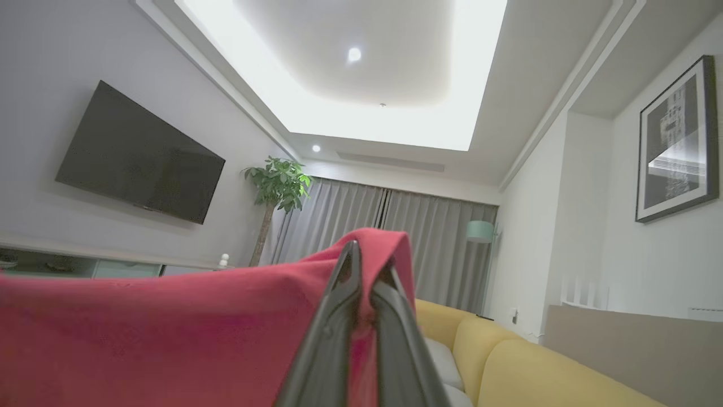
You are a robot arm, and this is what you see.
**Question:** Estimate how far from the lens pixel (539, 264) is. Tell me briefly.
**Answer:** Around 6 feet.

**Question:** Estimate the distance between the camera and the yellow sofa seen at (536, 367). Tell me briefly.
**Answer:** Close to 3 feet.

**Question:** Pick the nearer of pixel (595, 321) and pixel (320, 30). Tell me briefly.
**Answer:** Pixel (595, 321) is closest.

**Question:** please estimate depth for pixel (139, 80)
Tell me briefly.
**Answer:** The camera is 7 feet from pixel (139, 80).

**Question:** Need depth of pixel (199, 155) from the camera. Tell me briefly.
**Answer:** I'd say 9 feet.

